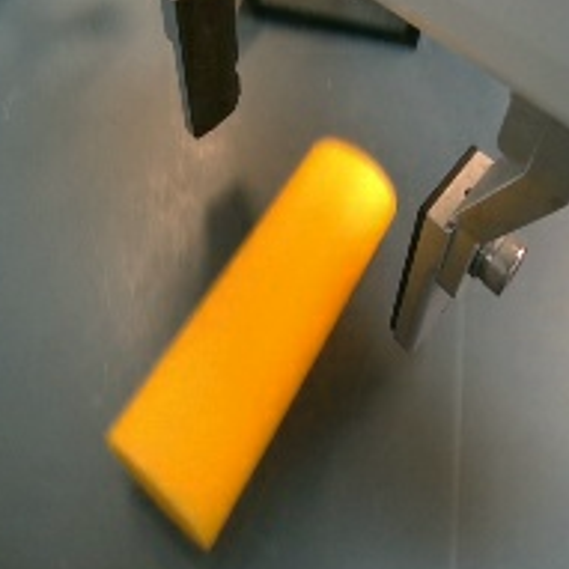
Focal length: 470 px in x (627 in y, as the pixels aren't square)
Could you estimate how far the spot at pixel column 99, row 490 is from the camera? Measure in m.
The depth at the spot at pixel column 99, row 490 is 0.129 meters.

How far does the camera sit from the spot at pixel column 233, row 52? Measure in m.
Along the camera's viewing axis, the spot at pixel column 233, row 52 is 0.158 meters out.

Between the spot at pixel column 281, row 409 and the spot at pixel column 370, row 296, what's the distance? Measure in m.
As the crow flies, the spot at pixel column 281, row 409 to the spot at pixel column 370, row 296 is 0.050 meters.

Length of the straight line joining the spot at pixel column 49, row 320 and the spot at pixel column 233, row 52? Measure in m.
A string stretched from the spot at pixel column 49, row 320 to the spot at pixel column 233, row 52 would measure 0.092 meters.

